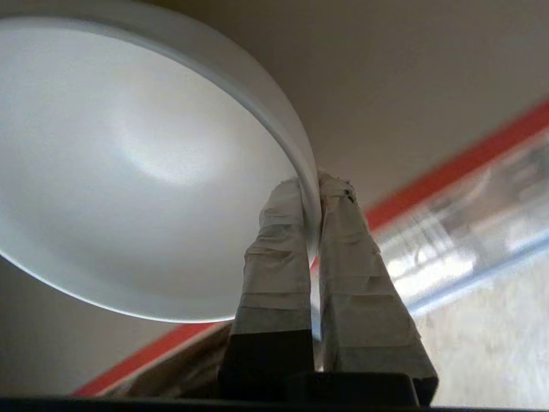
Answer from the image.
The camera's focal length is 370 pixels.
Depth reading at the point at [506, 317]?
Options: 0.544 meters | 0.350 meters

0.544 meters

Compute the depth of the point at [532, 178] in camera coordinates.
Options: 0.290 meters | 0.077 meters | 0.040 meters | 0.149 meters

0.290 meters

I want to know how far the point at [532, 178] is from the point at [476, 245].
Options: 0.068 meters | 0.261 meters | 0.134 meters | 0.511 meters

0.068 meters

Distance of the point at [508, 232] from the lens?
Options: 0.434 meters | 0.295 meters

0.295 meters

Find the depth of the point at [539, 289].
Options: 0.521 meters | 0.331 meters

0.521 meters

